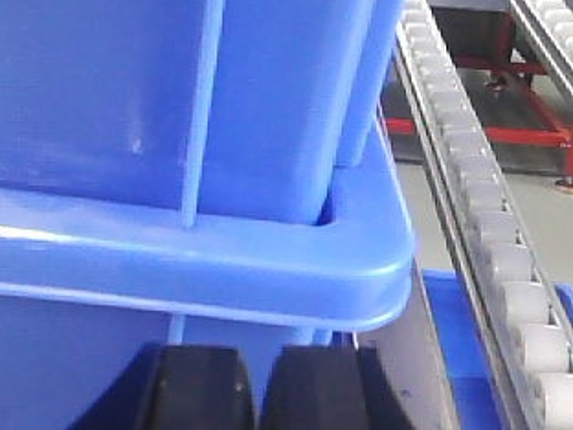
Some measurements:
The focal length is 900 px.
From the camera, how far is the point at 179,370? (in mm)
109 mm.

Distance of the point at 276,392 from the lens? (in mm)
105 mm.

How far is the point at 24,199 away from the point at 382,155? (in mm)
95 mm.

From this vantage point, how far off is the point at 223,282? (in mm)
199 mm.

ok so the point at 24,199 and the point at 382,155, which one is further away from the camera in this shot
The point at 382,155.

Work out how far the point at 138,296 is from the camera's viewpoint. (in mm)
200 mm.

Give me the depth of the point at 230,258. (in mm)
197 mm.

